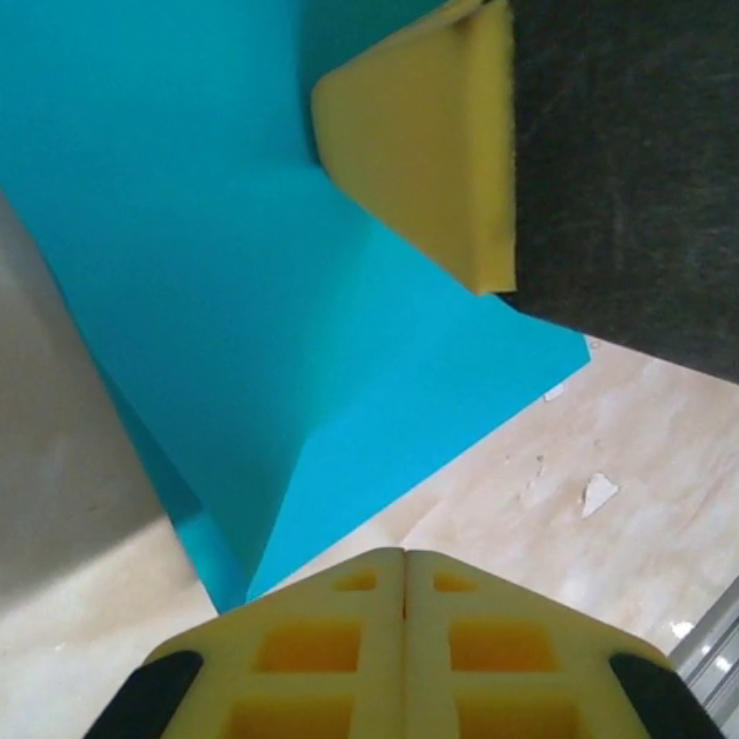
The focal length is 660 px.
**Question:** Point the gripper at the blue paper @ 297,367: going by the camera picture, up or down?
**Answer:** Shift up, then it points at the blue paper @ 297,367.

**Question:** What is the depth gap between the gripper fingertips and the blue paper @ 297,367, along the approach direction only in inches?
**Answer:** Something like 1.1 in.

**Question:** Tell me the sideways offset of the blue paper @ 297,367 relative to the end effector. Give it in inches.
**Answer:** Looks like 0.7 in to the left.

